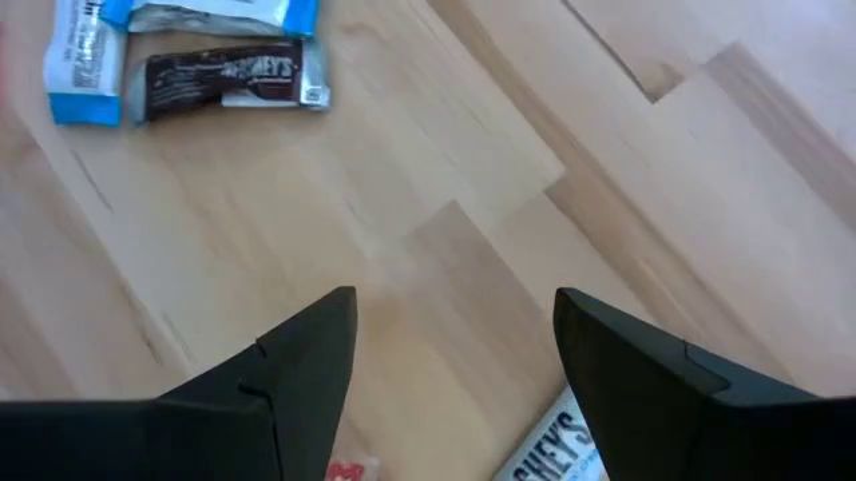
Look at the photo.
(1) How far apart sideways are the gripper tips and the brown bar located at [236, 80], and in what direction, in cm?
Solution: left by 9cm
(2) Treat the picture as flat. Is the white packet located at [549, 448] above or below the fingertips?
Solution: below
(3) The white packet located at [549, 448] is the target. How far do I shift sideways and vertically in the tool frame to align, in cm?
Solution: right by 3cm, down by 7cm
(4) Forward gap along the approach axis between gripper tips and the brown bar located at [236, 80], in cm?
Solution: roughly 9cm
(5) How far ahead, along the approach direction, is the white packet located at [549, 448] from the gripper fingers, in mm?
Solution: roughly 24mm
